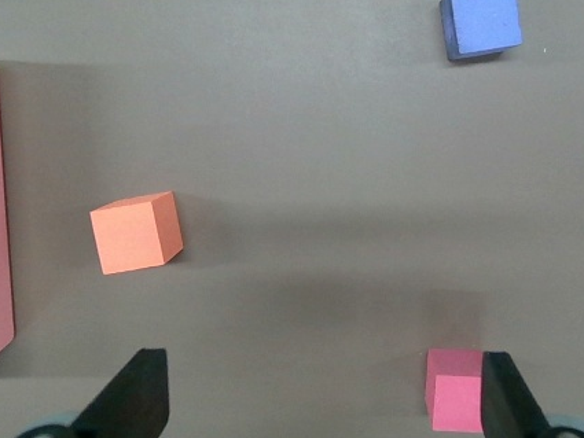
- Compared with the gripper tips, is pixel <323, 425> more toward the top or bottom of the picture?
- Pixel <323, 425> is closer to the bottom edge than the gripper tips.
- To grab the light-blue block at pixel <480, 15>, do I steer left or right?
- Looks like right.
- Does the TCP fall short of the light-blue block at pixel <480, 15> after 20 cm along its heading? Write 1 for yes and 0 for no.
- 1
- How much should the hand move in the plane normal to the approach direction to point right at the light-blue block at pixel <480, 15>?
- Move the gripper 11.8 cm to the right and 16.6 cm up.
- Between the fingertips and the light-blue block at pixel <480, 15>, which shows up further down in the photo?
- In the photo, the fingertips appear further down.
